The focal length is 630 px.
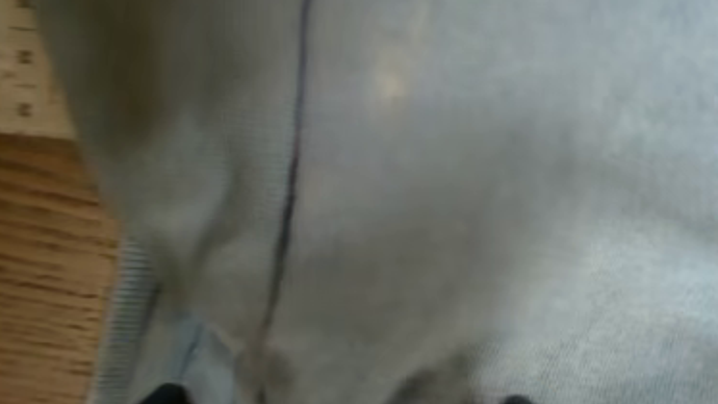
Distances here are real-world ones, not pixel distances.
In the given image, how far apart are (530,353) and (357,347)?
0.03 meters

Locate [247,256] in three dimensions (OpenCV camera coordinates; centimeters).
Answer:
(-1.9, 0.9, 10.5)

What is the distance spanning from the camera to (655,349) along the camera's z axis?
0.12 meters

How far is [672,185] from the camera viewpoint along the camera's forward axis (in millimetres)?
113

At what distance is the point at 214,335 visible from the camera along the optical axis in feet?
0.37

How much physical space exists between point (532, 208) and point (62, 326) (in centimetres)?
9.1

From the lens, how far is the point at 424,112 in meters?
0.10

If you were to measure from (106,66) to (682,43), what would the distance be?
0.09m

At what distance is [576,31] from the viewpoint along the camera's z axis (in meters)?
0.10

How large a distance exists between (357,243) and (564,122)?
0.04 m

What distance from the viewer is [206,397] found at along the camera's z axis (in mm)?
119

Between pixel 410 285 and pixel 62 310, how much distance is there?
67 mm

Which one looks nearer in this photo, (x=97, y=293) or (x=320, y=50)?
(x=320, y=50)

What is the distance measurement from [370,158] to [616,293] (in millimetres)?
54

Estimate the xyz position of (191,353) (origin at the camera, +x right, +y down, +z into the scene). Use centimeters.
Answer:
(-3.1, 2.8, 11.6)

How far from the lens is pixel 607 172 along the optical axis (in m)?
0.11

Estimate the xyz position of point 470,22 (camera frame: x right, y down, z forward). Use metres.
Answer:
(0.017, -0.028, 0.096)

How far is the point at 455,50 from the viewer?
9.7cm

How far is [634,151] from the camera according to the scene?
4.33 inches
